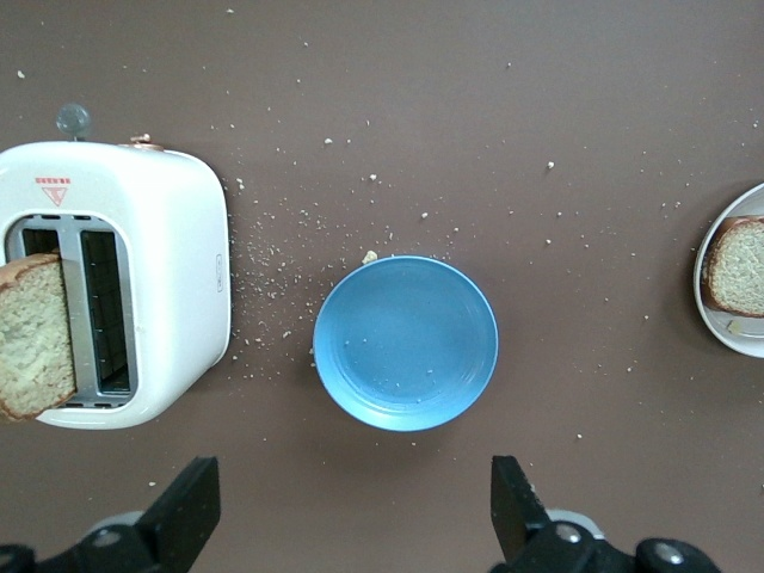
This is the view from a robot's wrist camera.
Compared with the bread slice at (36, 343), the jaws are further to the right in the image.
Pushing the blue plate at (407, 337) to the toaster at (134, 215) moves it, in depth from the camera, closer
In this photo, the way the blue plate at (407, 337) must go, left or right, to reach the toaster at (134, 215) is left.
